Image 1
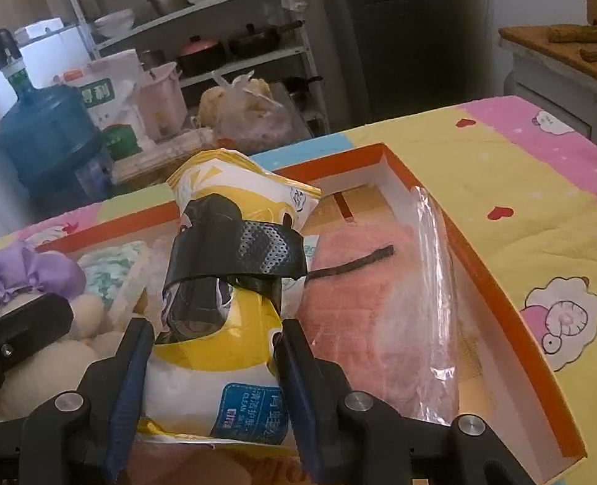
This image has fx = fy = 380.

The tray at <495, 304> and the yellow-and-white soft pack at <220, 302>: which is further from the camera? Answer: Out of the tray at <495, 304> and the yellow-and-white soft pack at <220, 302>, the one further from the camera is the tray.
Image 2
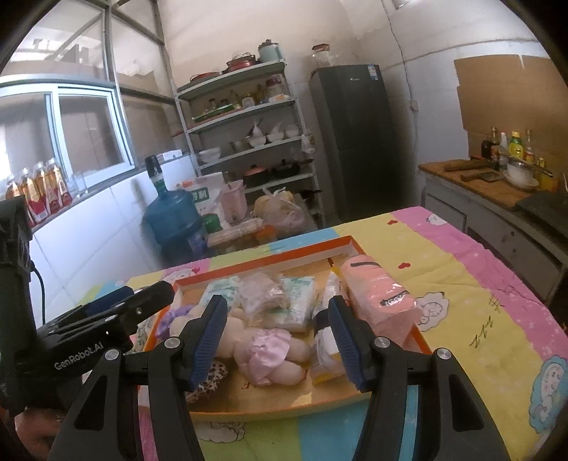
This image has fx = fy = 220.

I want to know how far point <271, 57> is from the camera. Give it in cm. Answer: In this image, the depth of point <271, 57> is roughly 134.4 centimetres.
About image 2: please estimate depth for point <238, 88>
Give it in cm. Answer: Point <238, 88> has a depth from the camera of 172.4 centimetres.
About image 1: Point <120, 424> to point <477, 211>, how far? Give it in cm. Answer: Taking depth into account, point <120, 424> and point <477, 211> are 23.5 centimetres apart.
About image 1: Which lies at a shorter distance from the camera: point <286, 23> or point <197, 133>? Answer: Of point <286, 23> and point <197, 133>, the one in front from the camera's view is point <197, 133>.
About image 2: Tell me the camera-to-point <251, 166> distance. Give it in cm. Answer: Measured from the camera, point <251, 166> is 195.9 centimetres away.
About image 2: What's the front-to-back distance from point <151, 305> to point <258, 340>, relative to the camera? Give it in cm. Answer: Behind point <151, 305>, at a greater camera distance, sits point <258, 340>, by 6.6 centimetres.
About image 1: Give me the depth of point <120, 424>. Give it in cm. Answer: Point <120, 424> has a depth from the camera of 7.0 centimetres.
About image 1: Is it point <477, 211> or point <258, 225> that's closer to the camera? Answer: For point <477, 211> versus point <258, 225>, closer to the camera is point <258, 225>.
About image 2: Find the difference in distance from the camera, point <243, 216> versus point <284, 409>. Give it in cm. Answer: The depth of point <243, 216> exceeds that of point <284, 409> by 134.6 centimetres.
